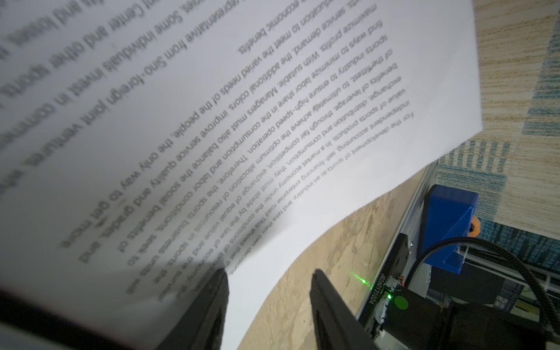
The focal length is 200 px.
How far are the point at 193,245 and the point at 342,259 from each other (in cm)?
14.5

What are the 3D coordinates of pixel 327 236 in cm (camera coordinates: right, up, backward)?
(4.3, -4.7, -14.7)

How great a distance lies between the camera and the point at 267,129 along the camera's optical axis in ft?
0.269

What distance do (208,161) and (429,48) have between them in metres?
0.117

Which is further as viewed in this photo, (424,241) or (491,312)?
(424,241)

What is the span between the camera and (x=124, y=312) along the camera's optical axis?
2.51 inches

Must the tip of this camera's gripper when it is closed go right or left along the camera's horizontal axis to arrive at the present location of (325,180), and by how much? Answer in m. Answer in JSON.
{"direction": "right", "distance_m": 0.031}

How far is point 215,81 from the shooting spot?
66 millimetres

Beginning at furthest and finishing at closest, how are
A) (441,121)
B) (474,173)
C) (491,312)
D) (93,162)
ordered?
1. (474,173)
2. (491,312)
3. (441,121)
4. (93,162)

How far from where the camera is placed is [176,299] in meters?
0.076

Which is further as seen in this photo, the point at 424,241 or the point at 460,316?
the point at 424,241

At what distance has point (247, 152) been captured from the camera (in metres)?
0.080

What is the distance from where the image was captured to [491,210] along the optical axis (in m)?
0.416

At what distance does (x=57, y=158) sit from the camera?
0.048 meters

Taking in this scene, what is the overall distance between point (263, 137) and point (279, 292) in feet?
0.304

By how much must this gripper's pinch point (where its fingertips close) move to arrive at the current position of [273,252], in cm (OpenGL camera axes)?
(0.2, 0.9, -1.2)

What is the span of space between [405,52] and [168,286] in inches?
5.44

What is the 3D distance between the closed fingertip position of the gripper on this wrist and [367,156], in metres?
0.082

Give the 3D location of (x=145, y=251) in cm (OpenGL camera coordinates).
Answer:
(-4.1, -2.5, -6.4)

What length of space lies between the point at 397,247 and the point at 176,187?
332 millimetres

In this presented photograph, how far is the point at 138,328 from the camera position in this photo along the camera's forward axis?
0.068m

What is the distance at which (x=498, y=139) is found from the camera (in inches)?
13.21

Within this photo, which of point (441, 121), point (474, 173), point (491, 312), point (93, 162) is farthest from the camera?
point (474, 173)

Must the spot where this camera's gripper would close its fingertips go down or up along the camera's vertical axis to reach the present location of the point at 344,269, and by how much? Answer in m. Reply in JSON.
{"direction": "down", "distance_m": 0.036}

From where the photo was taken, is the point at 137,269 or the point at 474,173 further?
the point at 474,173

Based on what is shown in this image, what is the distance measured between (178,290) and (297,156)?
0.073 m

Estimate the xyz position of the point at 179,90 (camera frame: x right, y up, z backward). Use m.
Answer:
(-0.029, 0.023, -0.061)
